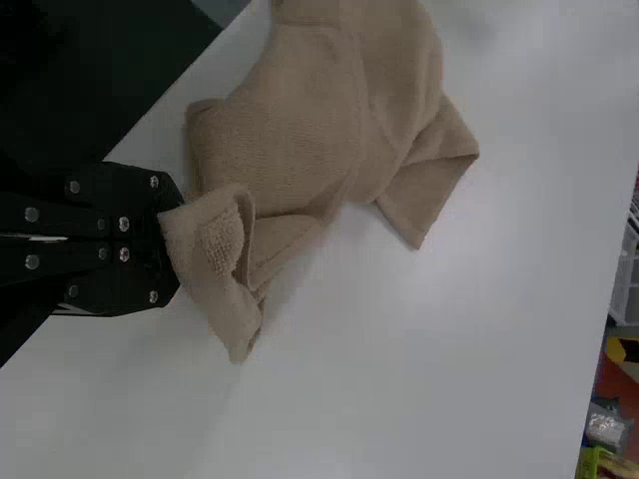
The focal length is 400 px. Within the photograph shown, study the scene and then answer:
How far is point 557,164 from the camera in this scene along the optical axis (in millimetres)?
540

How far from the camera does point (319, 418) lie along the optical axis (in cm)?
31.4

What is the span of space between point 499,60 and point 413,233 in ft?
0.949

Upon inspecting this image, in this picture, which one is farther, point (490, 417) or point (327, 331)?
point (490, 417)

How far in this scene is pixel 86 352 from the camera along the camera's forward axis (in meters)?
0.249

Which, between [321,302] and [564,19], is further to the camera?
[564,19]

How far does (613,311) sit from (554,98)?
6.199 feet

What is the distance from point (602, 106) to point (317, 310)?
2.002 feet

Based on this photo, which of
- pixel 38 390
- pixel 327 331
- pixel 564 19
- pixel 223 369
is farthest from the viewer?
pixel 564 19

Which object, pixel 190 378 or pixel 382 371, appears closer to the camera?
pixel 190 378

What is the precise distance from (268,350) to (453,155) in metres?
0.288

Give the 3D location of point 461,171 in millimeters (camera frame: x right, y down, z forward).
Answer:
(153, -73, 435)

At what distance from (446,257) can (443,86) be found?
0.647 ft

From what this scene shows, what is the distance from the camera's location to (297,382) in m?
0.309

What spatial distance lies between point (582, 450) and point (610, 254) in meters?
1.486

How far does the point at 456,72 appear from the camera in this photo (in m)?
0.460

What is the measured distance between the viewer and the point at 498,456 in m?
0.407

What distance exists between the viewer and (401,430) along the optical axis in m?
0.352

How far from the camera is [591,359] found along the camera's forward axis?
514mm

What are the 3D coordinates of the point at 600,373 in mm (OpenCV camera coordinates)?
(1407, 698, 1983)

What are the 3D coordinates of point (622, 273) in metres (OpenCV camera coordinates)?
(1.562, 0.193, 2.039)

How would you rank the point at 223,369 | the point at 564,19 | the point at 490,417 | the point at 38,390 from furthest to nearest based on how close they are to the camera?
the point at 564,19
the point at 490,417
the point at 223,369
the point at 38,390

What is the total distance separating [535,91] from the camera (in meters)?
0.539
